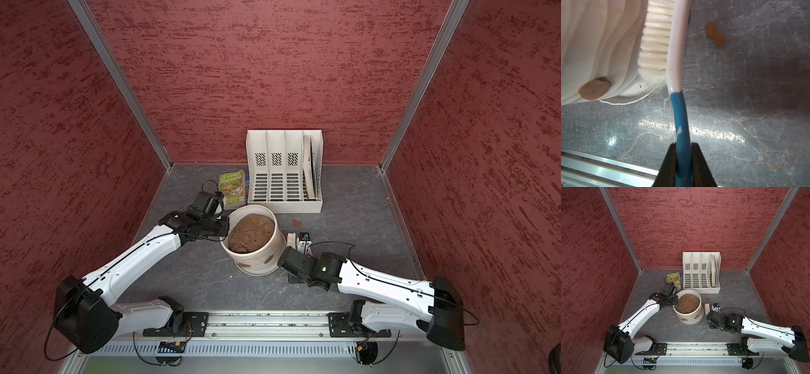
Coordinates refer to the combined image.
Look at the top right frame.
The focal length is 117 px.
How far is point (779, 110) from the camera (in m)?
0.175
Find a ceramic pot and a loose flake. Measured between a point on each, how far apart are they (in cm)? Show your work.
Ceramic pot: pixel (572, 35), depth ≈ 7.6 cm
Loose flake: pixel (715, 34), depth ≈ 19.2 cm
Gap in the image plane ≈ 13.3 cm
Depth gap = 19.2 − 7.6 = 11.6 cm
Distance = √(gap in the image plane² + depth gap²) = √(13.3² + 11.6²) = 17.6 cm
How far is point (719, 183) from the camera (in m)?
0.192
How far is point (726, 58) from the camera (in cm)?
19.0
